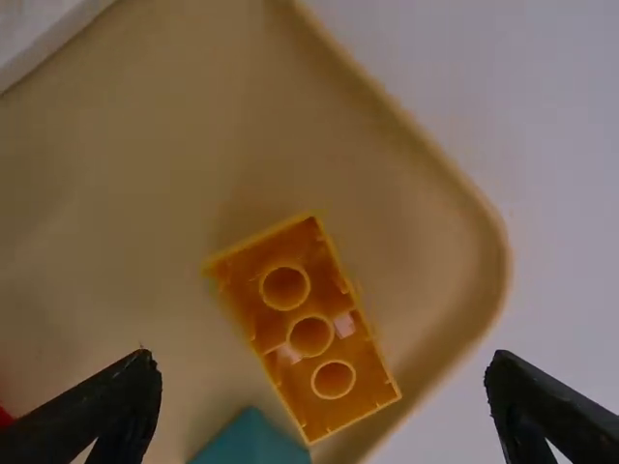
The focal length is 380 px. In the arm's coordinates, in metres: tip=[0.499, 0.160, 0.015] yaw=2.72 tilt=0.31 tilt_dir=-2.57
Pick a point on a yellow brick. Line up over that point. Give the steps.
Yellow brick: at (311, 336)
Spot straight below the gripper: (313, 352)
Error right in the picture ≈ 0.000 m
Error up in the picture ≈ 0.003 m
Picture right, in the arm's axes = (cos(yaw), sin(yaw)) = (cos(2.72), sin(2.72)) = (-0.912, 0.409)
Picture up, in the arm's axes = (-sin(yaw), cos(yaw)) = (-0.409, -0.912)
Move = error right × picture right + error up × picture up = 0.000 × (-0.912, 0.409) + 0.003 × (-0.409, -0.912) = (-0.001, -0.003) m
New position = tip + move = (0.499, 0.160) + (-0.001, -0.003) = (0.498, 0.157) m
Distance to move = √((-0.001)² + (-0.003)²) = 0.003 m
Lined up before the move (within 0.02 m)? 0.003 < 0.02, so yes
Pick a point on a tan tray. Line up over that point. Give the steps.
Tan tray: at (469, 188)
Spot straight below the gripper: (313, 352)
Error right in the picture ≈ 0.054 m
Error up in the picture ≈ 0.043 m
Picture right, in the arm's axes = (cos(yaw), sin(yaw)) = (cos(2.72), sin(2.72)) = (-0.912, 0.409)
Picture up, in the arm's axes = (-sin(yaw), cos(yaw)) = (-0.409, -0.912)
Move = error right × picture right + error up × picture up = 0.054 × (-0.912, 0.409) + 0.043 × (-0.409, -0.912) = (-0.067, -0.017) m
New position = tip + move = (0.499, 0.160) + (-0.067, -0.017) = (0.432, 0.143) m
Distance to move = √((-0.067)² + (-0.017)²) = 0.069 m
Lined up before the move (within 0.02 m)? 0.069 ≥ 0.02, so no
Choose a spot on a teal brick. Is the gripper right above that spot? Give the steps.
Teal brick: at (250, 445)
Spot straight below the gripper: (313, 352)
Error right in the picture ≈ -0.019 m
Error up in the picture ≈ -0.038 m
Picture right, in the arm's axes = (cos(yaw), sin(yaw)) = (cos(2.72), sin(2.72)) = (-0.912, 0.409)
Picture up, in the arm's axes = (-sin(yaw), cos(yaw)) = (-0.409, -0.912)
Move = error right × picture right + error up × picture up = -0.019 × (-0.912, 0.409) + (-0.038) × (-0.409, -0.912) = (0.033, 0.027) m
New position = tip + move = (0.499, 0.160) + (0.033, 0.027) = (0.532, 0.187) m
Distance to move = √(0.033² + 0.027²) = 0.043 m
Lined up (within 0.02 m)? 0.043 ≥ 0.02, so no
